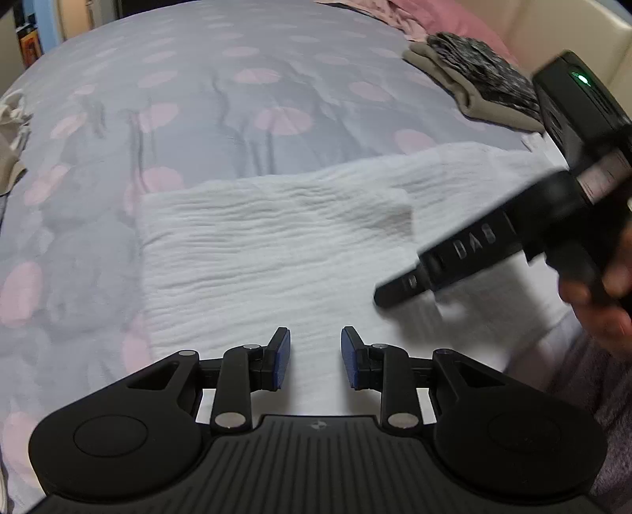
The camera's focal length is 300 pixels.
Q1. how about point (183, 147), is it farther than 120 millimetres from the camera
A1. Yes.

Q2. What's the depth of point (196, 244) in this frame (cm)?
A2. Approximately 22.1 centimetres.

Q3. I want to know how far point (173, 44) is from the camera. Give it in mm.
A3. Approximately 470 millimetres.

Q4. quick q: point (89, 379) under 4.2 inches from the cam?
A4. No.

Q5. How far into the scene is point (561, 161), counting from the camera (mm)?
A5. It's roughly 390 millimetres from the lens.

